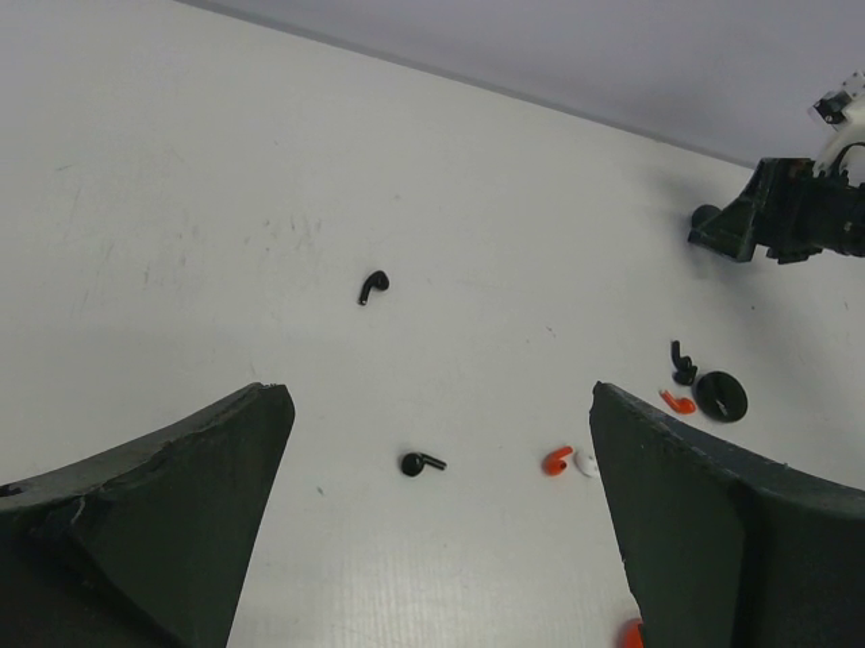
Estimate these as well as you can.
Estimate the left/right move needed to align the gripper with the glossy black round plastic puck near (722, 398). Round it.
10 inches to the right
how far forward along the gripper's pointing direction is the glossy black round plastic puck near (722, 398) relative to the finger tips
Round it.
7 inches
